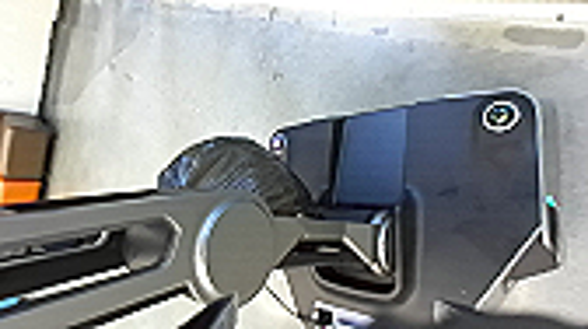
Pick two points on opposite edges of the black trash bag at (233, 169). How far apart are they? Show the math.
True span ~ 24.5 cm
Edge pixels: (177, 157), (304, 185)
Apparent span = sqrt((304 - 177)**2 + (185 - 157)**2) = 130 px
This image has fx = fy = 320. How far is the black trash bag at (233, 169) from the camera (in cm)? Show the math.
Distance from the camera = focal length * true span / apparent span = 320 * 24.5 / 130 = 60.3 cm
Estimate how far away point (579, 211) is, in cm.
67.0
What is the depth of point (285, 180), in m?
0.608
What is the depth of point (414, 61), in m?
0.897
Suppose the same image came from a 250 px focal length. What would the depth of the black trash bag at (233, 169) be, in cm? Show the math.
Distance from the camera = focal length * true span / apparent span = 250 * 24.5 / 130 = 47.1 cm
